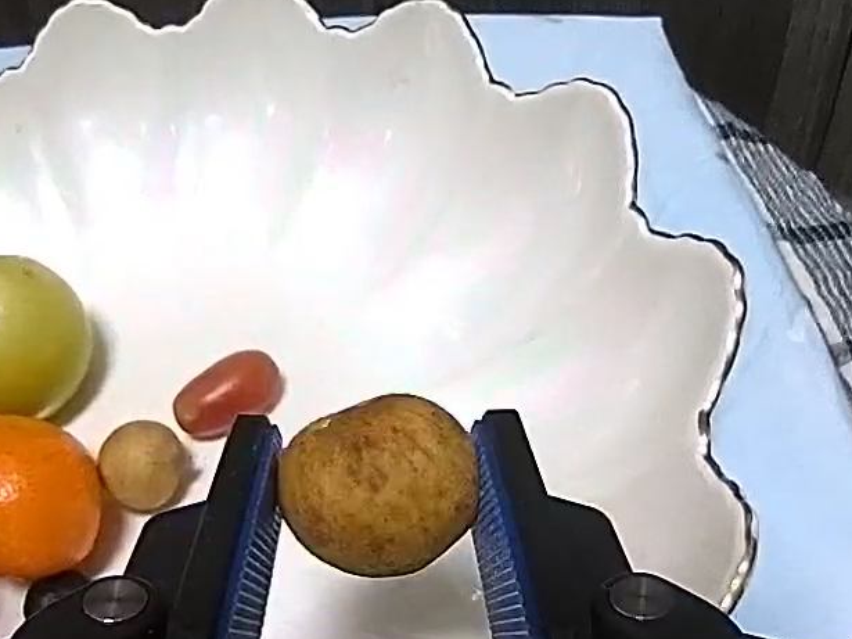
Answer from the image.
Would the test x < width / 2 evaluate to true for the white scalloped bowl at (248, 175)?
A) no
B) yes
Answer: B)
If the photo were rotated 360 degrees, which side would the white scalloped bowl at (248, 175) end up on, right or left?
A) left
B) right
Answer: A)
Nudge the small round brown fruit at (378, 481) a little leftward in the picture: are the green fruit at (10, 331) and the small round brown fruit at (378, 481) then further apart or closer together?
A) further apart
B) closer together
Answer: B)
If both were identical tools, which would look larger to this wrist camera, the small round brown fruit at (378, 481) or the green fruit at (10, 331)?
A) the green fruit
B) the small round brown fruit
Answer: B)
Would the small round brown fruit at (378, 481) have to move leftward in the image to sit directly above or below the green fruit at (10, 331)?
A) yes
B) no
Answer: A)
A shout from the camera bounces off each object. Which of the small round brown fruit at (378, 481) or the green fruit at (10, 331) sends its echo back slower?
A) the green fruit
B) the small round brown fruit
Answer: A)
